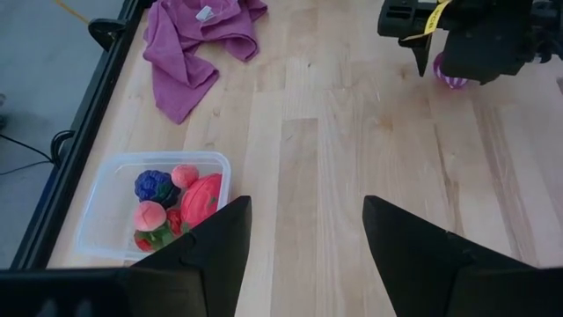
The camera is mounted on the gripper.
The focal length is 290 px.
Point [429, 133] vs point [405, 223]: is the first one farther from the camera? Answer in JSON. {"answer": true}
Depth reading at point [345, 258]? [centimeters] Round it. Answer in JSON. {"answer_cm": 30}
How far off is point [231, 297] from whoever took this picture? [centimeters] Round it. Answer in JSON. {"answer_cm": 8}
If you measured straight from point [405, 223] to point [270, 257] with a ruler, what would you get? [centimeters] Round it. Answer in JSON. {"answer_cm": 26}
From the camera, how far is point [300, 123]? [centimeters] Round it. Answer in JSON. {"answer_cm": 38}
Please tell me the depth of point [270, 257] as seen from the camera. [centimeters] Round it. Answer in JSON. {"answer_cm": 31}
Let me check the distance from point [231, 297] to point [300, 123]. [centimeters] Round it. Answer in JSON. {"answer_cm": 32}
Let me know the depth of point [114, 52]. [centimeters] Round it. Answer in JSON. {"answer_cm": 50}
